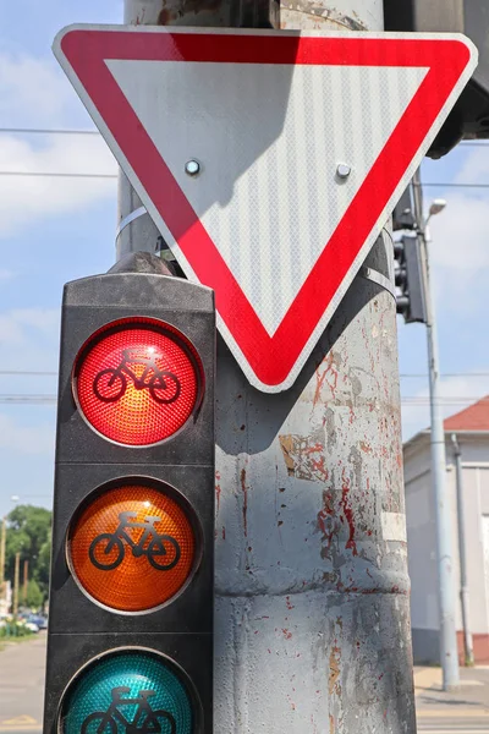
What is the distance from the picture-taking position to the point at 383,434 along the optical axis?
173 cm

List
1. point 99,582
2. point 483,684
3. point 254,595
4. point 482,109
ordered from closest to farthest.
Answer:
point 99,582 < point 254,595 < point 482,109 < point 483,684

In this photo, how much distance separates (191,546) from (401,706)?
696 millimetres

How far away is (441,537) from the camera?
628 inches

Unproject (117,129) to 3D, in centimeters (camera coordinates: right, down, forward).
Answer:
(-24, -45, 168)

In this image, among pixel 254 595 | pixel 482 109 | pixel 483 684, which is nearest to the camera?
pixel 254 595

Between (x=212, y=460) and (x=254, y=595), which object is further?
(x=254, y=595)

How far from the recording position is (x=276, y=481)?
160 centimetres

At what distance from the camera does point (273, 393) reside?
1.61 m

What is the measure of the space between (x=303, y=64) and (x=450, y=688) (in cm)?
1659

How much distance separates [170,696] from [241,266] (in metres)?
0.78

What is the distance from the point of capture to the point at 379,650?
1609mm

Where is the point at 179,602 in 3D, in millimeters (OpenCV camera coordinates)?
(-86, 310, 1178)

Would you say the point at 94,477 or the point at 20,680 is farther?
the point at 20,680

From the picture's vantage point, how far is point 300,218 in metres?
1.67

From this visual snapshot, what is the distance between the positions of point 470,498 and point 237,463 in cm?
2352

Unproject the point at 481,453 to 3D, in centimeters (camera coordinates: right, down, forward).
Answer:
(648, 236, 2452)

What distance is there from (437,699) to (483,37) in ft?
50.9

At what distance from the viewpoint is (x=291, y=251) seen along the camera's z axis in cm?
165

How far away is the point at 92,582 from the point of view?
1170 millimetres

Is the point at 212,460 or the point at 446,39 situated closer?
the point at 212,460

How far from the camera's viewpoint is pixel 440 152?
90.5 inches

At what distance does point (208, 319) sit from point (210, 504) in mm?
261
